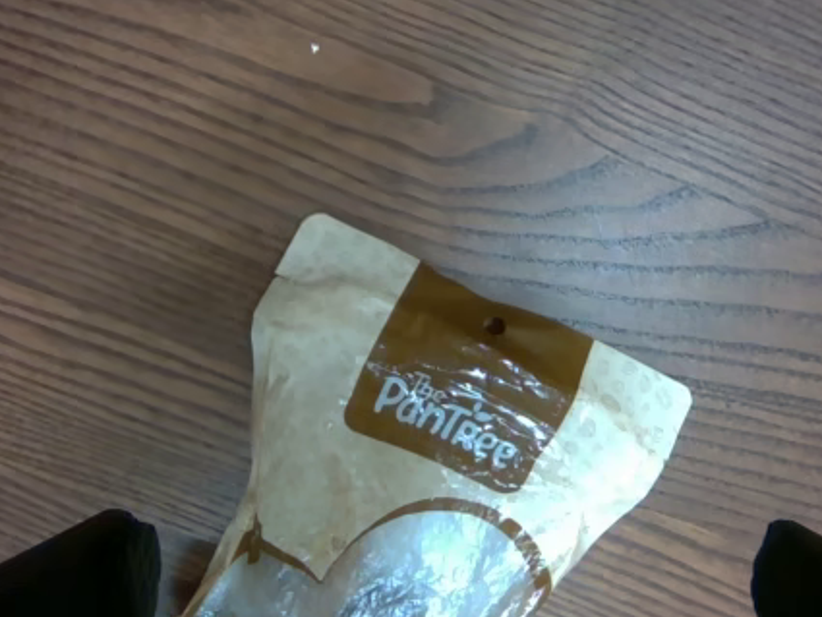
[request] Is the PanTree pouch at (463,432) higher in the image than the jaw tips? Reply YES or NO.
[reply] YES.
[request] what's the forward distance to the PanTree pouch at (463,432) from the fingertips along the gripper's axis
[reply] Looks like 0.108 meters.
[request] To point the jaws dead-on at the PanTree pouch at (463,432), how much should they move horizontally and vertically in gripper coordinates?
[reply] It's 0.004 meters to the right and 0.056 meters down.
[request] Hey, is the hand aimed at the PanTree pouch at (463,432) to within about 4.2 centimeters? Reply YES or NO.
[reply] NO
